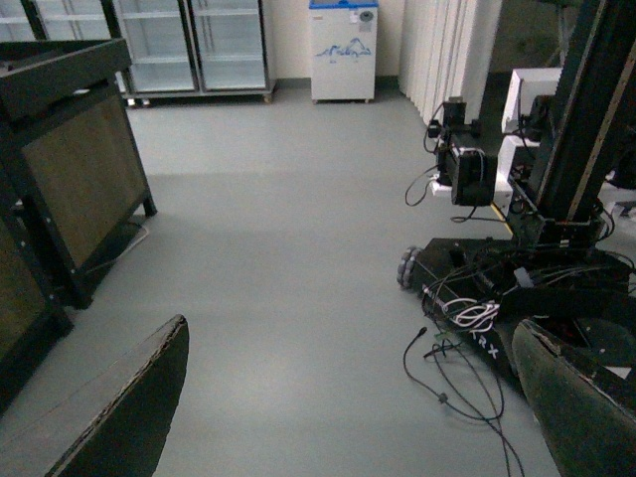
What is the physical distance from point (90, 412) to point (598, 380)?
9.3 cm

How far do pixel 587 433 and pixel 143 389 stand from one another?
0.09 meters

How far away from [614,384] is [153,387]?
0.297 ft

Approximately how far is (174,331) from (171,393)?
0.01 meters

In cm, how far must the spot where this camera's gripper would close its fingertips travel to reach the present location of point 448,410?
94.9

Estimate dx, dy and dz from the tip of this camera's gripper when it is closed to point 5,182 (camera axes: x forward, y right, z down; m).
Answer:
(0.913, -0.818, -0.180)

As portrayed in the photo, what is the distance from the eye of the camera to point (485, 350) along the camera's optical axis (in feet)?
3.13

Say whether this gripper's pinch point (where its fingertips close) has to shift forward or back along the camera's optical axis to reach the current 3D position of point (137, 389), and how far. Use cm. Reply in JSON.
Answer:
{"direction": "back", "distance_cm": 2.5}

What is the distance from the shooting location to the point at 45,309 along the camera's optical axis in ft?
3.68

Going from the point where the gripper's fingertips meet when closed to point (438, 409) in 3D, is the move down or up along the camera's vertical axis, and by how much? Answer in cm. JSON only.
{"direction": "down", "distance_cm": 37.0}

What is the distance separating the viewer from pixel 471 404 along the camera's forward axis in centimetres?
93.4

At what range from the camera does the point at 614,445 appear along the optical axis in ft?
0.23

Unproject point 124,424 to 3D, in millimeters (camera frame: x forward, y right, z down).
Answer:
(72, -36, 33)

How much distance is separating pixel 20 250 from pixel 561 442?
1.29 metres

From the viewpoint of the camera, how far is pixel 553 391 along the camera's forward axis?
85 millimetres

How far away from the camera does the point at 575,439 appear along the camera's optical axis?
0.261 feet

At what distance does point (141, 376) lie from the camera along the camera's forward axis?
76 mm

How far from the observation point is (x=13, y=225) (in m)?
1.03

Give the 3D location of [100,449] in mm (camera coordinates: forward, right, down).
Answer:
(66, -37, 35)

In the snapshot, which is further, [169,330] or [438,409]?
[438,409]

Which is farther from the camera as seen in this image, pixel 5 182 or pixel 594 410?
pixel 5 182

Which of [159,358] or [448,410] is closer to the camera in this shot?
[159,358]

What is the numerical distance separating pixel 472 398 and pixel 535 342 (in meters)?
0.98

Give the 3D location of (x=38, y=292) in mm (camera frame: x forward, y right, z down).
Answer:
(1105, -790, 139)

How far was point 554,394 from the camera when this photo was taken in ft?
0.28
